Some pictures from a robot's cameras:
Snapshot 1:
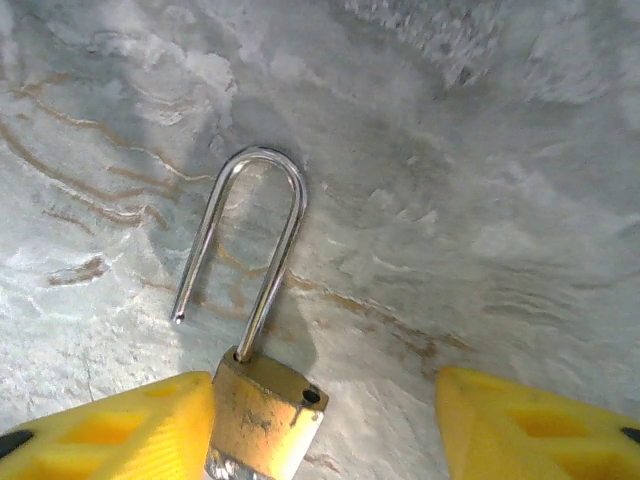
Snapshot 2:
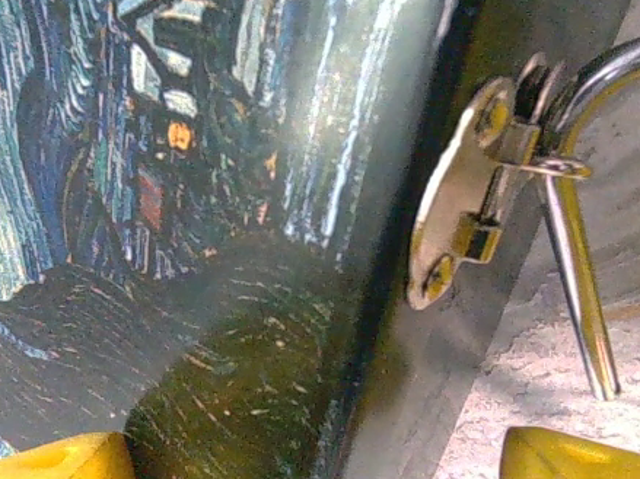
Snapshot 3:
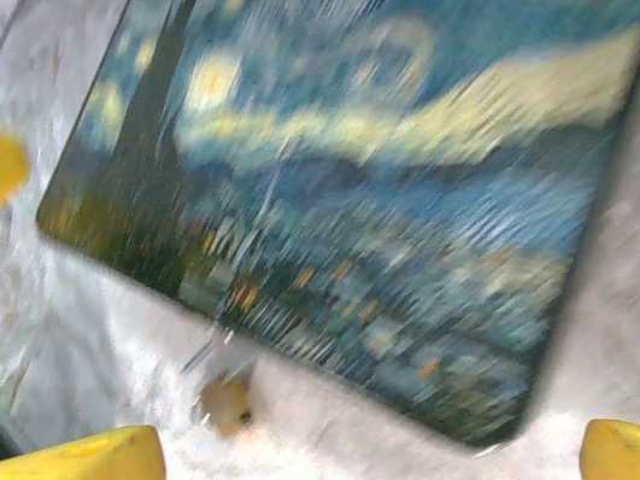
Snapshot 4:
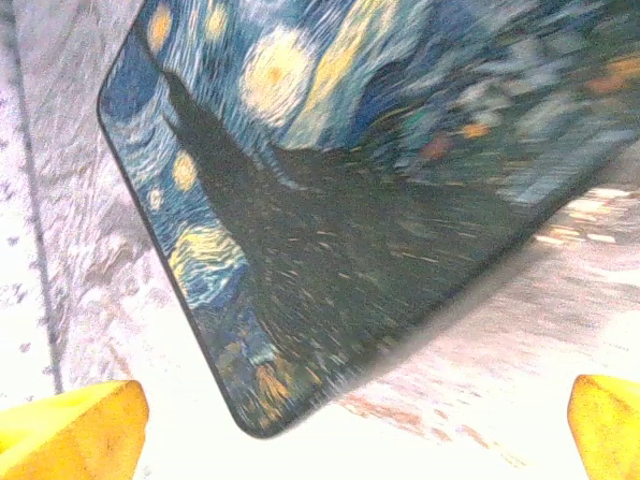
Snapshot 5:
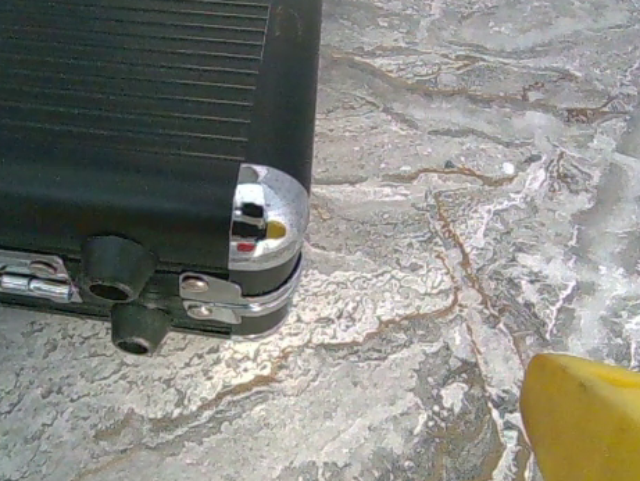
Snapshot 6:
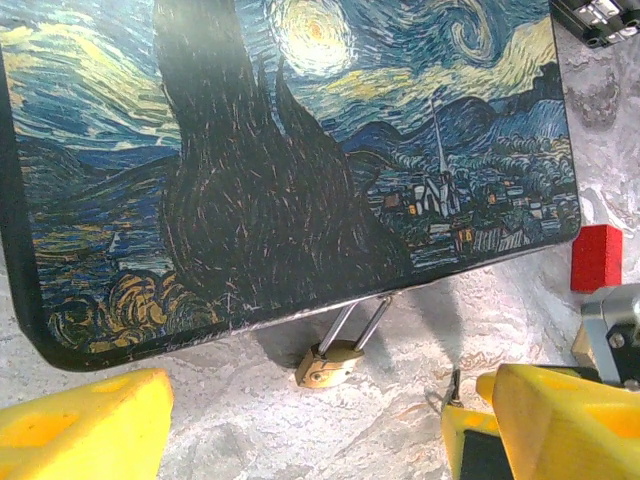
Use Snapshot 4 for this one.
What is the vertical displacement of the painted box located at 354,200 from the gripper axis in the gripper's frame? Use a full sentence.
To bring the jaws onto the painted box located at 354,200 vertically in the wrist view, the gripper should travel 3.0 cm up.

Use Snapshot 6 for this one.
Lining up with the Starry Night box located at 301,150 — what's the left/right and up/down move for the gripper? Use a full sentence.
To aim the arm at the Starry Night box located at 301,150, jog it 0.8 cm left and 4.3 cm up.

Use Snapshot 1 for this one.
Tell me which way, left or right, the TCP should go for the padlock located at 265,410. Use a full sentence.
Relative to the gripper, the padlock located at 265,410 is on the left.

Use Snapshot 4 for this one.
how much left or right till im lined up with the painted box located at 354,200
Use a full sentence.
The sideways correction needed to align the end effector with the painted box located at 354,200 is 0.1 cm right.

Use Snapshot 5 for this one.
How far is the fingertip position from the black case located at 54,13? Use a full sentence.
The gap from the gripper tips to the black case located at 54,13 is around 9.3 cm.

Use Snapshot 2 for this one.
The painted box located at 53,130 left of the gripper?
Yes.

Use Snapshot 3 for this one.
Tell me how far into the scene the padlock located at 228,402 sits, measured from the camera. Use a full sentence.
Relative to the camera, the padlock located at 228,402 sits at a depth of 25.1 cm.

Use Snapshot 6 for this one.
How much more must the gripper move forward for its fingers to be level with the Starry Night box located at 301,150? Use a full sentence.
Along where the gripper points, the separation between its tips and the Starry Night box located at 301,150 is 5.3 cm.

